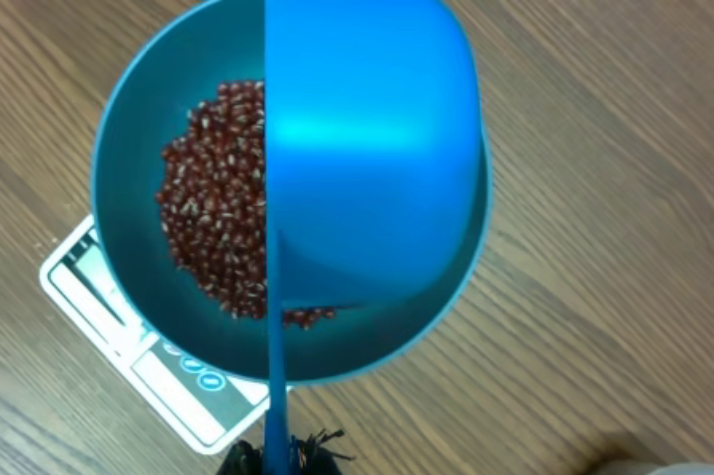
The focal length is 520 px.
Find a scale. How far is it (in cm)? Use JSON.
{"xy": [209, 404], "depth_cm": 30.2}
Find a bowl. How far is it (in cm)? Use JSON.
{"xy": [206, 50], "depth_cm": 23.6}
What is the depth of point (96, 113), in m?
0.316
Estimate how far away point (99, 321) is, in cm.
30.4
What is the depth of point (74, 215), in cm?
31.8
